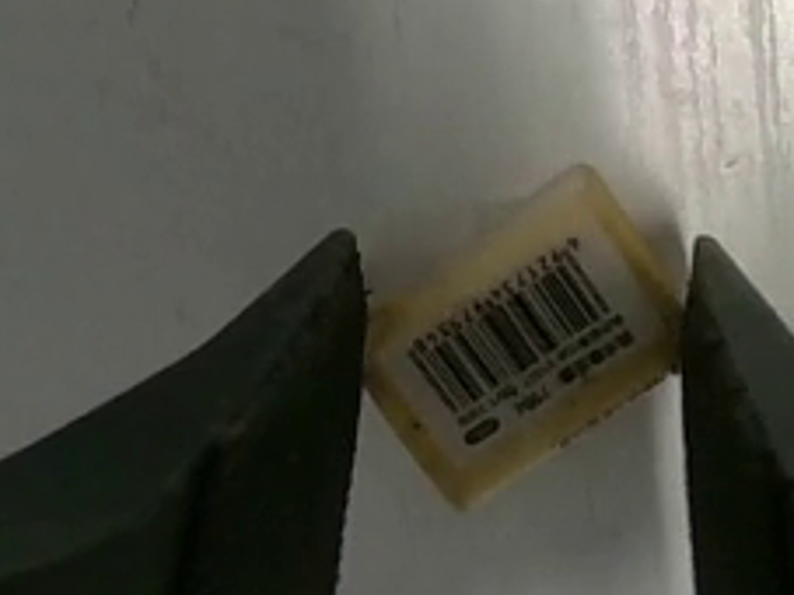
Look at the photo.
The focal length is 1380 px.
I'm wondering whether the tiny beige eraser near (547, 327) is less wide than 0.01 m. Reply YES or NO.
NO
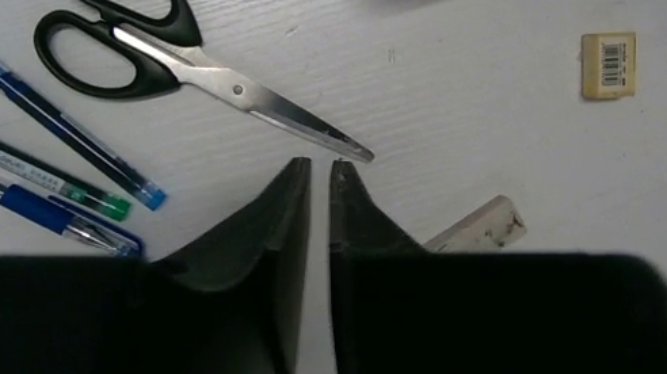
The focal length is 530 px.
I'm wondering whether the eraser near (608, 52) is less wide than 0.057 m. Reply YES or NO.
YES
